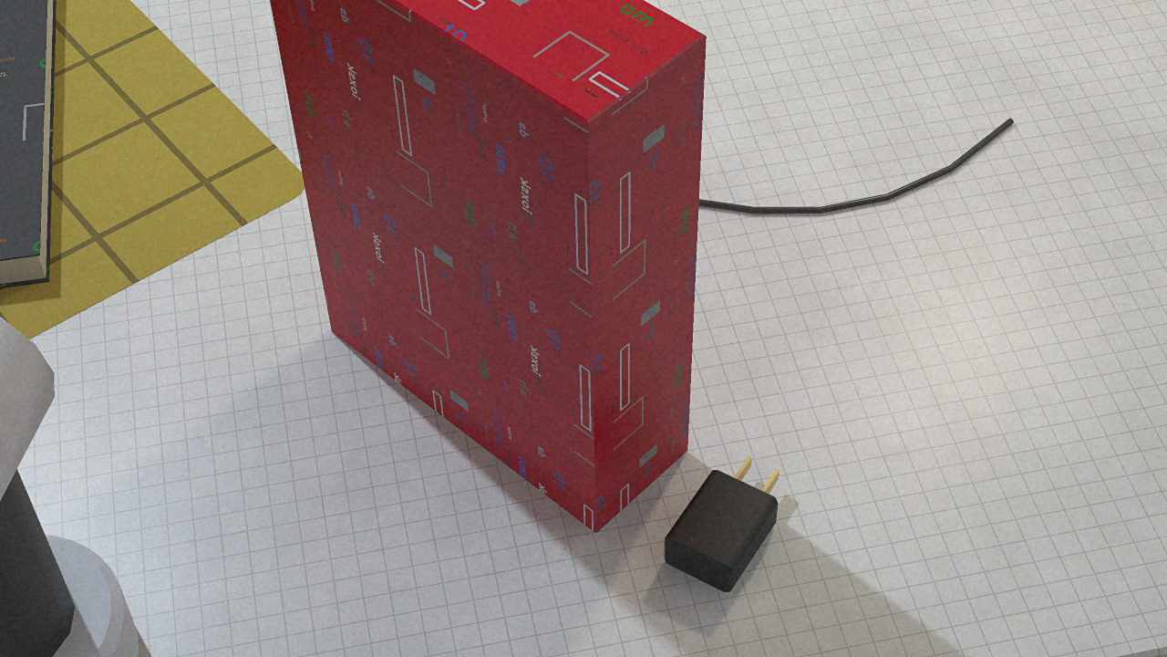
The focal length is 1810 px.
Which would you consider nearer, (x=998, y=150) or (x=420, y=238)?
(x=420, y=238)

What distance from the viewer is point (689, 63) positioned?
23.27 inches

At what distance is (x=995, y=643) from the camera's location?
0.697 meters

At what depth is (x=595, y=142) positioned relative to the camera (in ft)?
1.879

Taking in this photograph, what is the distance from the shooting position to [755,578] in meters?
0.718

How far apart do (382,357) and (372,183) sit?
113 mm

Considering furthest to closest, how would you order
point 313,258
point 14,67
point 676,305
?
point 14,67, point 313,258, point 676,305

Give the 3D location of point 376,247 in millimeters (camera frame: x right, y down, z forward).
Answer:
(-83, -32, 723)

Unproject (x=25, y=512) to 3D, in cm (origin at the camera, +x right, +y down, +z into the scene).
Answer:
(-19.1, 6.3, 61.7)

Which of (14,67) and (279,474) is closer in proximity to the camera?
(279,474)

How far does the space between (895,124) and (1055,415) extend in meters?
0.189

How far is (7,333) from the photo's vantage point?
58.5 cm

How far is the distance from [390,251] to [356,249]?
0.090 feet

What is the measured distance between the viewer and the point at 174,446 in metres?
0.766

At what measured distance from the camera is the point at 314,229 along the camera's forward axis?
75.5 centimetres

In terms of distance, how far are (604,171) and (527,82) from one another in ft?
0.126

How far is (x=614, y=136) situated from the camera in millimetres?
580

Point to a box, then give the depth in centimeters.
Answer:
(511, 220), 63.2 centimeters
